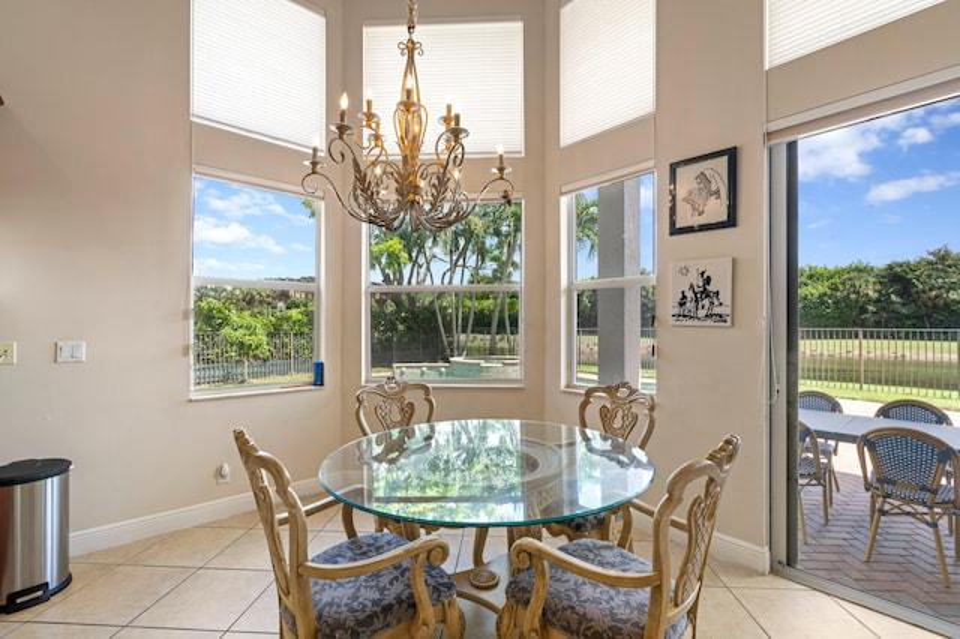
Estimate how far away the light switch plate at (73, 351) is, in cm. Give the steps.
Endpoints: (55, 351), (86, 351)
True size: about 18.3 cm
Size in pixels = 86 - 55 = 31 px
Focal length: about 470 px
Depth = focal length * true size / size in pixels = 470 * 18.3 / 31 = 277.5 cm
